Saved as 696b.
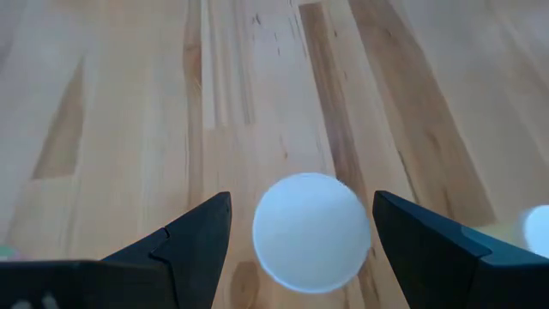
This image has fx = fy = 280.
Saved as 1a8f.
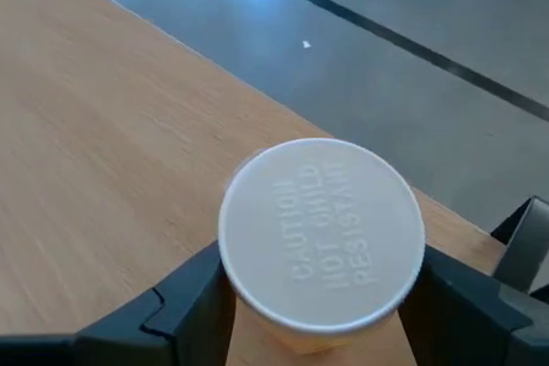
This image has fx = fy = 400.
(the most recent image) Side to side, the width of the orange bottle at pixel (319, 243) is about 1.7in.
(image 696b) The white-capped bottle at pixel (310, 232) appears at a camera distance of 4.1in.
